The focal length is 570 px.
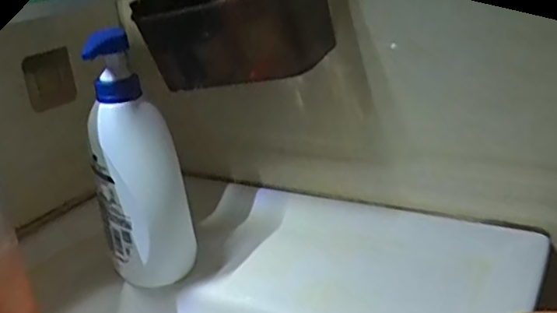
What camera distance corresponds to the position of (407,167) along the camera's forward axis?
51.1cm

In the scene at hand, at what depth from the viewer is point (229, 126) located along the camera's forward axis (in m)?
0.61

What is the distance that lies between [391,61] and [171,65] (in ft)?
0.67

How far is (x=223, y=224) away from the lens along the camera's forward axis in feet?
1.89

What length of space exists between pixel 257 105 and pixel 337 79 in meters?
0.10

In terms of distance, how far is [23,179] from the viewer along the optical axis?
0.65 m

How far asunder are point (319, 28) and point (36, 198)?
0.40 m

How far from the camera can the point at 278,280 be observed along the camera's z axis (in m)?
0.48

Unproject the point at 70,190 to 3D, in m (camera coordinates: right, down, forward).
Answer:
(-0.239, 0.039, 0.651)

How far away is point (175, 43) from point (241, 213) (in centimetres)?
19.0

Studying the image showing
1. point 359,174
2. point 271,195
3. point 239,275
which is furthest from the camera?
point 271,195

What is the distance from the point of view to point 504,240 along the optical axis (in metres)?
0.46

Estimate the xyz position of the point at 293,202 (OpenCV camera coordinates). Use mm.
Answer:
(16, 47, 579)

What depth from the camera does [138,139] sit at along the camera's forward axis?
1.496 feet

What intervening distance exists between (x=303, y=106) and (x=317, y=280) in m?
0.17

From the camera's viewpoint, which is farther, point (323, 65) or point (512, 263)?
point (323, 65)

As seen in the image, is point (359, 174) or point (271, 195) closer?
point (359, 174)

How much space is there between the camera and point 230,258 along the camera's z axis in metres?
0.52

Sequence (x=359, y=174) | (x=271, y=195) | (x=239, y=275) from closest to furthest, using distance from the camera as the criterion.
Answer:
(x=239, y=275) < (x=359, y=174) < (x=271, y=195)

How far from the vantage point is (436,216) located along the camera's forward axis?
507mm

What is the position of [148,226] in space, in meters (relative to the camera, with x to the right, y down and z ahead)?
(-0.106, 0.058, 0.462)

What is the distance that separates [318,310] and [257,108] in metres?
0.22
